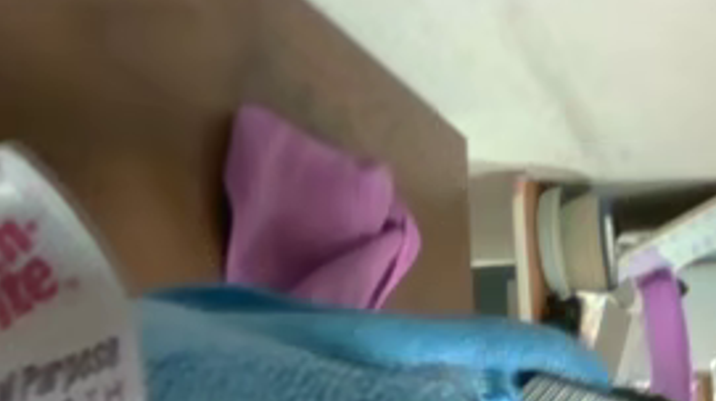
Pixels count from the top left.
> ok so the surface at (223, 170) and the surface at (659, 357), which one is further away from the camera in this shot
the surface at (659, 357)
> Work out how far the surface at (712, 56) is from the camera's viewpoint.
0.886 m
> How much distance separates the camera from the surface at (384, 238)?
0.620 m
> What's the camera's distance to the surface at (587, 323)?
1.470 m
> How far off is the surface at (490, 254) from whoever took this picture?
1.386 m
